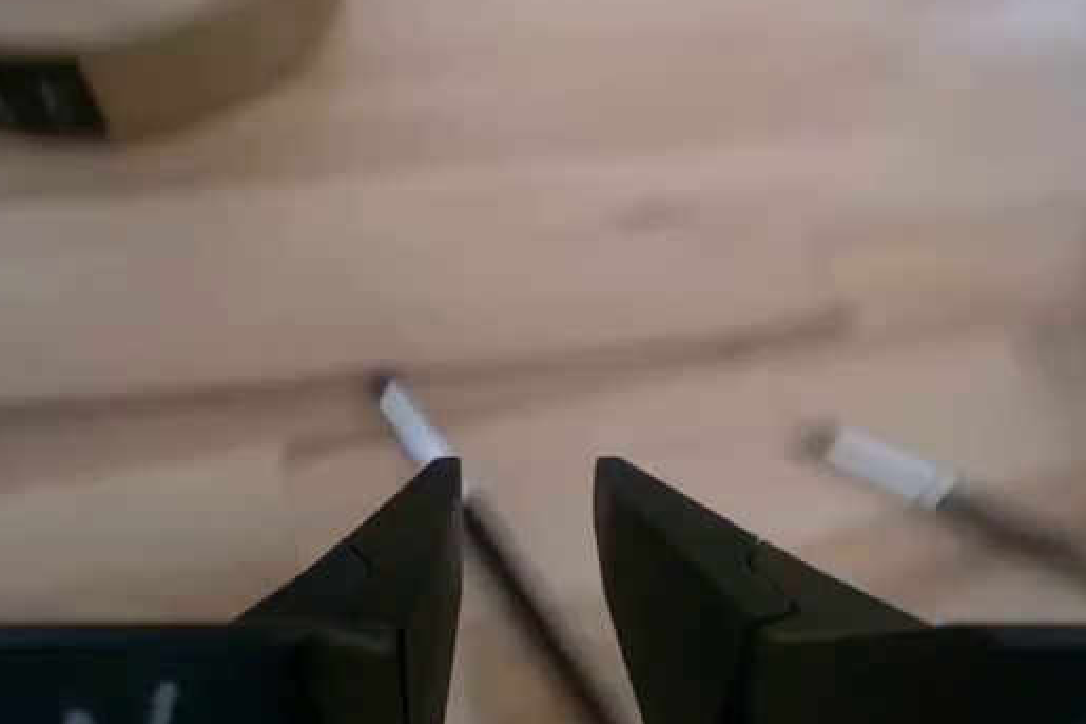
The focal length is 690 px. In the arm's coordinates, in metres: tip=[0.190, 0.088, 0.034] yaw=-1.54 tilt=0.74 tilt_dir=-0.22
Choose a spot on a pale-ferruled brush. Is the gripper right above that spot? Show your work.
Pale-ferruled brush: at (420, 435)
Where the gripper would land: (466, 534)
Gap right in the picture ≈ -0.011 m
Gap up in the picture ≈ 0.022 m
Picture right, in the arm's axes = (cos(yaw), sin(yaw)) = (cos(-1.54), sin(-1.54)) = (0.031, -1.000)
Picture up, in the arm's axes = (-sin(yaw), cos(yaw)) = (1.000, 0.031)
Move = gap right × picture right + gap up × picture up = -0.011 × (0.031, -1.000) + 0.022 × (1.000, 0.031) = (0.022, 0.012) m
Target = tip + move = (0.190, 0.088) + (0.022, 0.012) = (0.212, 0.100) m
Length of the move = √(0.022² + 0.012²) = 0.025 m
Lined up (within 0.02 m)? 0.025 ≥ 0.02, so no
